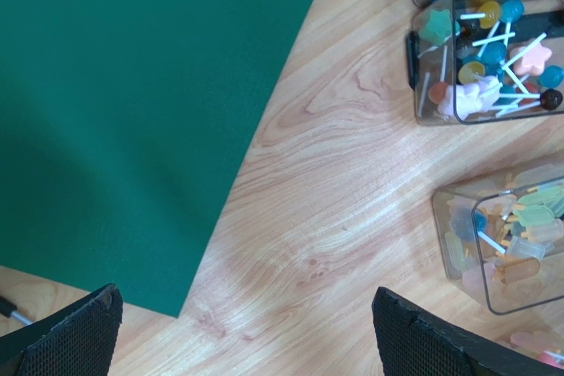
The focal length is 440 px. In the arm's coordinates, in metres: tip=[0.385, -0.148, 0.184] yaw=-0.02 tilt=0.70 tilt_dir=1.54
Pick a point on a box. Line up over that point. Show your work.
Box: pixel (552, 226)
Where the gripper would land: (246, 222)
Offset right in the image ≈ 0.225 m
Offset up in the image ≈ 0.000 m
Image right, in the arm's axes = (cos(yaw), sin(yaw)) = (cos(-0.02), sin(-0.02)) = (1.000, -0.020)
Image up, in the arm's axes = (-sin(yaw), cos(yaw)) = (0.020, 1.000)
Move = offset right · image right + offset up · image up = 0.225 · (1.000, -0.020) + 0.000 · (0.020, 1.000) = (0.225, -0.005) m
New position = tip + move = (0.385, -0.148) + (0.225, -0.005) = (0.610, -0.153) m
Distance to move = √(0.225² + (-0.005)²) = 0.225 m
Already lined up (within 0.02 m)? 0.225 ≥ 0.02, so no
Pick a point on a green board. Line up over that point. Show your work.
Green board: pixel (35, 119)
Where the gripper would land: (246, 222)
Offset right in the image ≈ -0.132 m
Offset up in the image ≈ 0.069 m
Image right, in the arm's axes = (cos(yaw), sin(yaw)) = (cos(-0.02), sin(-0.02)) = (1.000, -0.020)
Image up, in the arm's axes = (-sin(yaw), cos(yaw)) = (0.020, 1.000)
Move = offset right · image right + offset up · image up = -0.132 · (1.000, -0.020) + 0.069 · (0.020, 1.000) = (-0.131, 0.072) m
New position = tip + move = (0.385, -0.148) + (-0.131, 0.072) = (0.254, -0.076) m
Distance to move = √((-0.131)² + 0.072²) = 0.149 m
Already lined up (within 0.02 m)? 0.149 ≥ 0.02, so no
